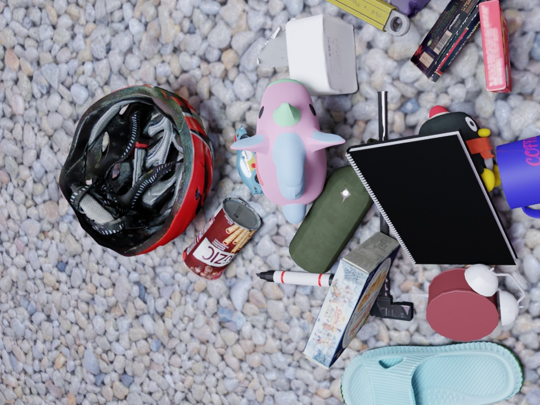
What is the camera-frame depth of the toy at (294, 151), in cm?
64.1
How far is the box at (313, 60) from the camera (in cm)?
68.9
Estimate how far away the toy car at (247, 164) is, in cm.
77.5
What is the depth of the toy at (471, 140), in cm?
64.1
